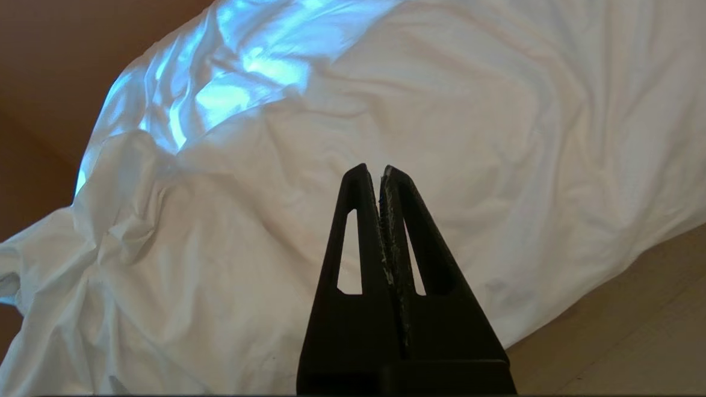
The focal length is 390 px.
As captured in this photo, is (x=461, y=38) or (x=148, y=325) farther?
(x=461, y=38)

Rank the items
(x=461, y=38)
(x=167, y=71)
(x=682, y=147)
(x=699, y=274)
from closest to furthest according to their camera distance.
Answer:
(x=682, y=147)
(x=461, y=38)
(x=699, y=274)
(x=167, y=71)

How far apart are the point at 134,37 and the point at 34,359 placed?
208.4 centimetres

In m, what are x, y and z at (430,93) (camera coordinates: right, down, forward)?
(0.093, -0.129, 0.476)

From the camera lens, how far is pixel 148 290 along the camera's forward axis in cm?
37.5

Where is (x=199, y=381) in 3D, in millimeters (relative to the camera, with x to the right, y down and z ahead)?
(-143, 171, 361)

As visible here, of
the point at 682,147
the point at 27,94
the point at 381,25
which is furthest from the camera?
the point at 27,94

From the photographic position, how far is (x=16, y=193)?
169.2 centimetres

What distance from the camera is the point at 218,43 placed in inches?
39.16

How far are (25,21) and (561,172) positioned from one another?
235.4 cm

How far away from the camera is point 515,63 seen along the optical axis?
0.444 metres

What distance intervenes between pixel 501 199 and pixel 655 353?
0.577m

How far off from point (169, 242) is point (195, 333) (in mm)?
99

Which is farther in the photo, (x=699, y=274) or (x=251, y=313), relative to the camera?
(x=699, y=274)

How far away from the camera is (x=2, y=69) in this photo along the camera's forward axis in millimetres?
1830

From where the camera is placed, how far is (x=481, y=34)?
1.602ft

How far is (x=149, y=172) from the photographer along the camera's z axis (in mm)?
421

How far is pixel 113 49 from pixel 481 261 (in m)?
2.287

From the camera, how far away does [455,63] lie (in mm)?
482

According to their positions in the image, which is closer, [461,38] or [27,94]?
[461,38]

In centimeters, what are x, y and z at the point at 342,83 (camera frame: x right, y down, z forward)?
(-1.7, -16.5, 55.8)

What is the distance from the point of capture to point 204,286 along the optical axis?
0.378 meters

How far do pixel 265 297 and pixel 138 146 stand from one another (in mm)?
220
